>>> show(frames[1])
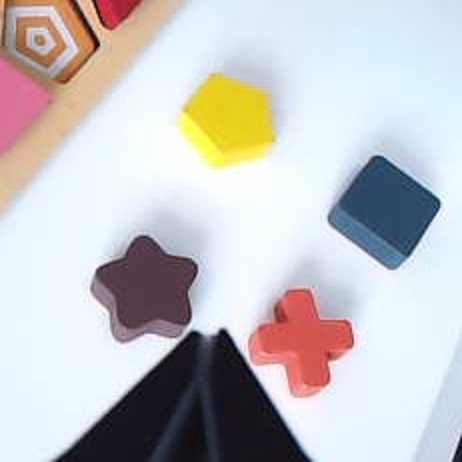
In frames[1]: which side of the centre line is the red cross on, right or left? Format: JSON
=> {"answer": "right"}
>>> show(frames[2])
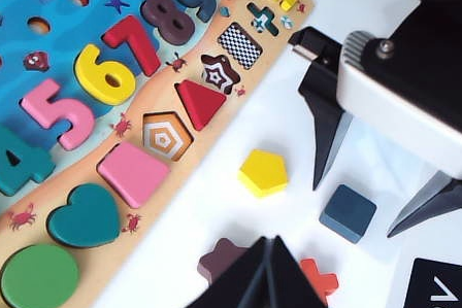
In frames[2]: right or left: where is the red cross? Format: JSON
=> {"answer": "right"}
